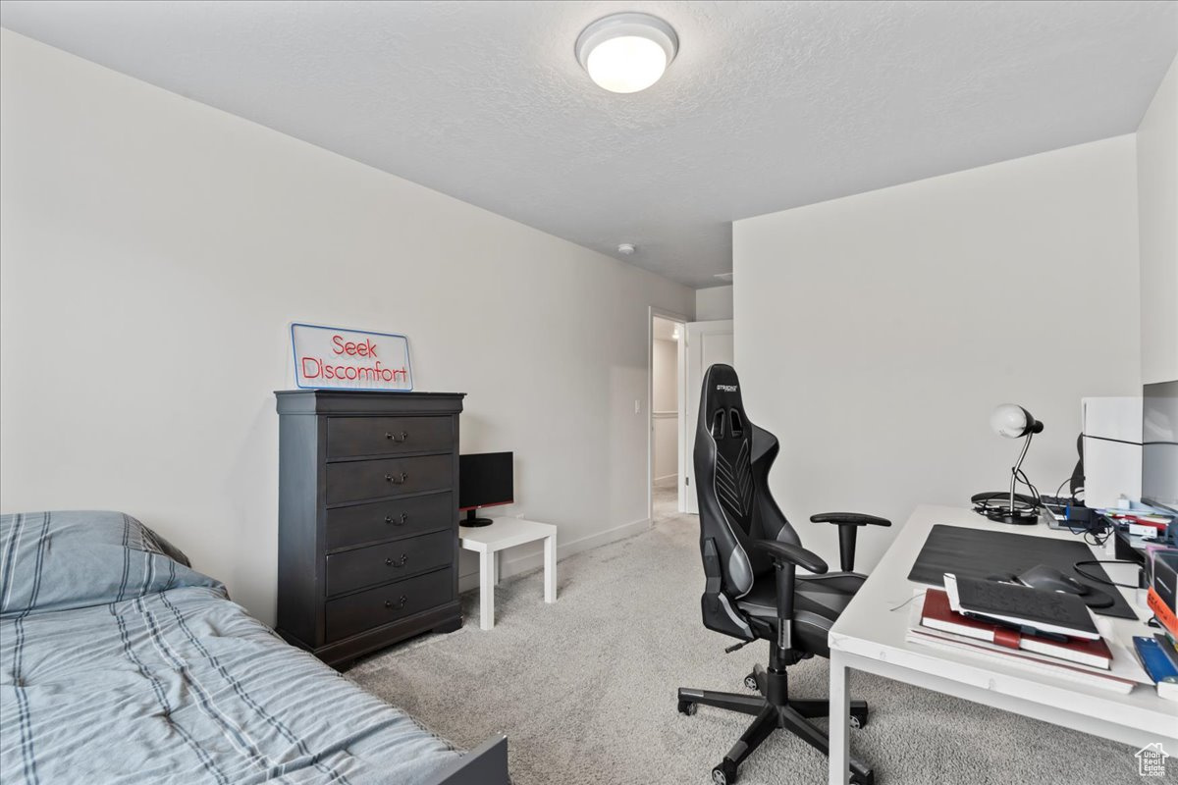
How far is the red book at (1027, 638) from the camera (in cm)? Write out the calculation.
Endpoints: (923, 605), (1111, 661)
True span ≈ 38.5 cm
Span in pixels = √((1111 − 923)² + (661 − 605)²) = 196 px
Focal length ≈ 550 px
Distance from the camera = focal length × true span / span in pixels = 550 × 38.5 / 196 = 108.0 cm
